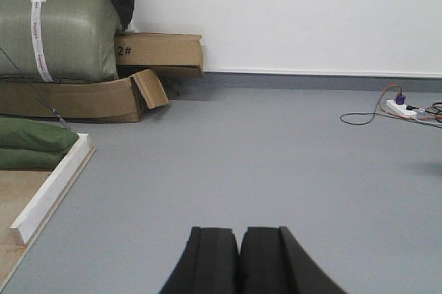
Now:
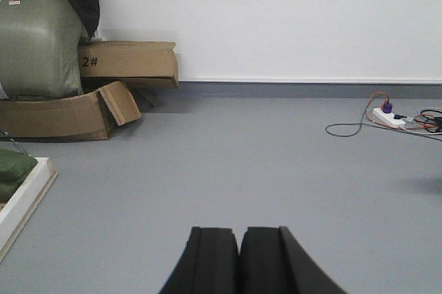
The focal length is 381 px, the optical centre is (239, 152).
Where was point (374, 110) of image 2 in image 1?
[387, 101]
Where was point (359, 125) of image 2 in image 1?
[373, 114]
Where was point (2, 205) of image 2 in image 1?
[49, 172]
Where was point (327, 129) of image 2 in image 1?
[342, 118]
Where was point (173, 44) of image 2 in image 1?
[199, 36]
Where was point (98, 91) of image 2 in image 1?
[132, 77]
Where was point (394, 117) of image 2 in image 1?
[406, 108]
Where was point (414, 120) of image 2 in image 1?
[426, 111]
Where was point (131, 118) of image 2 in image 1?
[160, 103]
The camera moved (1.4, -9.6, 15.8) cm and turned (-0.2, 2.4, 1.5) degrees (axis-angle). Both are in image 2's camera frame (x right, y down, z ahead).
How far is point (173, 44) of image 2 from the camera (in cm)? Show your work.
Same point in image 1: (199, 36)
Lens distortion: small
Without the rotation = (199, 36) rotated by (0.2, -2.4, -1.5) degrees = (180, 35)
Parallax in y = 35 - 44 = -9 px, too small to triangulate
Estimated depth ≈ 218.1 cm
